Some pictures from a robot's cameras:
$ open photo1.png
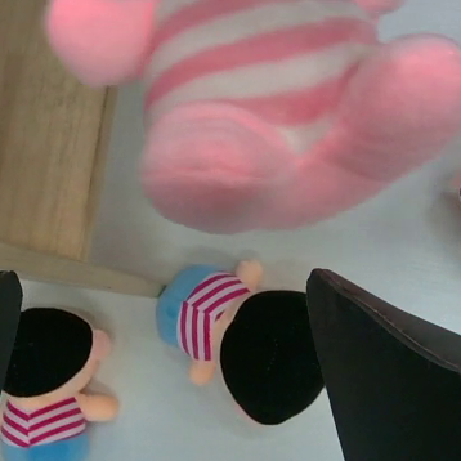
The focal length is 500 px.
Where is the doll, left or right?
Left.

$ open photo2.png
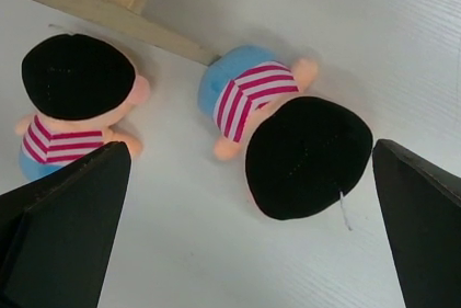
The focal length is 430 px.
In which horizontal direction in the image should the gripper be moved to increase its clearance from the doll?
Left.

